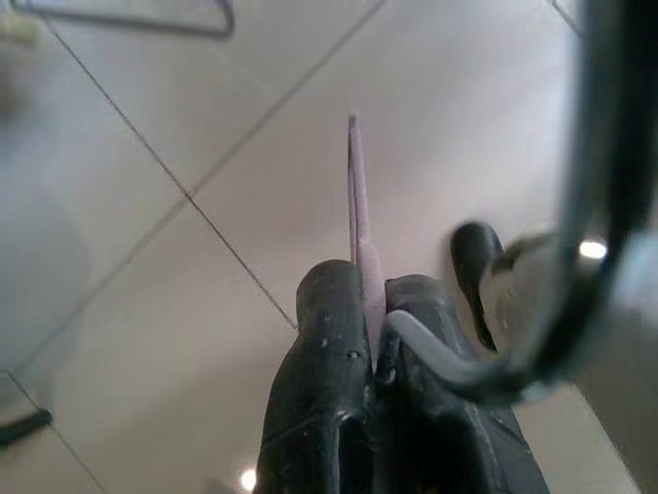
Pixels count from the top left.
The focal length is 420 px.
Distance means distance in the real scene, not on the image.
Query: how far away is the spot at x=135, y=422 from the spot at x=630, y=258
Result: 90.1 cm
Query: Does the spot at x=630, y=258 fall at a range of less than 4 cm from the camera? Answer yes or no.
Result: no
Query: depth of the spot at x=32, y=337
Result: 81.6 cm
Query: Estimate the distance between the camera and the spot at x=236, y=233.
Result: 63.6 cm
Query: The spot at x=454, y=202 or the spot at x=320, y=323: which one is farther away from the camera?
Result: the spot at x=454, y=202
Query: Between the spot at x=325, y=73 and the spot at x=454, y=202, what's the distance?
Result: 24.6 cm
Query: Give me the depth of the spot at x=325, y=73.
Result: 56.3 cm
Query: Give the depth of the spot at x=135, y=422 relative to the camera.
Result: 79.2 cm
